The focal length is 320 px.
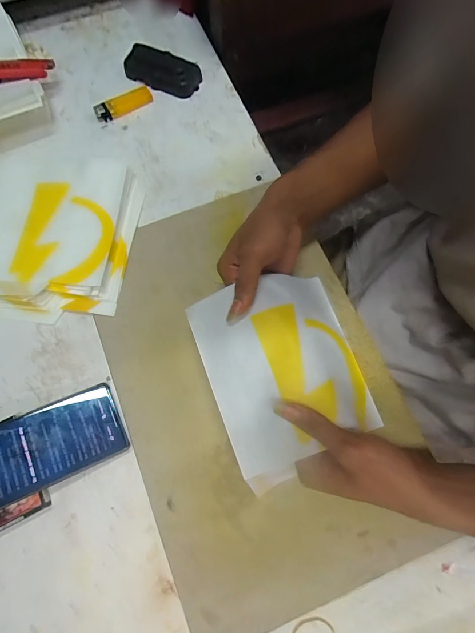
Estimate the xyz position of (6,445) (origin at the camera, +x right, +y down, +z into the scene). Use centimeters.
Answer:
(-22.4, 12.7, 29.9)

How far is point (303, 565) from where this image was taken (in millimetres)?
293

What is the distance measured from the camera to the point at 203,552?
294 mm

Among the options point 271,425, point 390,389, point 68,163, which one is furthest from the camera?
point 68,163

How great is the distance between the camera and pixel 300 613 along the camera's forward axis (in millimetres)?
283

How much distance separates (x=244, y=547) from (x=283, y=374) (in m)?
0.175

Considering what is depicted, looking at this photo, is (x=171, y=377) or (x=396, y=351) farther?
(x=396, y=351)

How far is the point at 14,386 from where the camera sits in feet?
1.122

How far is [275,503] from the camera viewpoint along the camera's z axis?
310mm

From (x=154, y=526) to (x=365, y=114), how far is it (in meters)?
0.481

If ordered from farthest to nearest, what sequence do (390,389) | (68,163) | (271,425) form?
(68,163) > (390,389) > (271,425)

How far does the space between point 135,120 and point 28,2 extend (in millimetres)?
234

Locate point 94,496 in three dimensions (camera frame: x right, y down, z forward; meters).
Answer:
(-0.145, 0.184, 0.312)

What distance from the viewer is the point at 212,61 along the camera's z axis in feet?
1.596

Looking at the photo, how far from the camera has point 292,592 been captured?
287 millimetres

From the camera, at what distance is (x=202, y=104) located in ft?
1.527

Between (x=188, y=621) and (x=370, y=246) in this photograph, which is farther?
(x=370, y=246)

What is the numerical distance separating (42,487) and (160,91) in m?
0.513

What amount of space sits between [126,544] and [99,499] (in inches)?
2.01

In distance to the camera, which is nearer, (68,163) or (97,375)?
(97,375)

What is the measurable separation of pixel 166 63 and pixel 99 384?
0.445 meters

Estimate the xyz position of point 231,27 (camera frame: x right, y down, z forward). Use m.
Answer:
(-0.009, -0.387, 0.458)

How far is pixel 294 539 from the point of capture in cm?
30.0
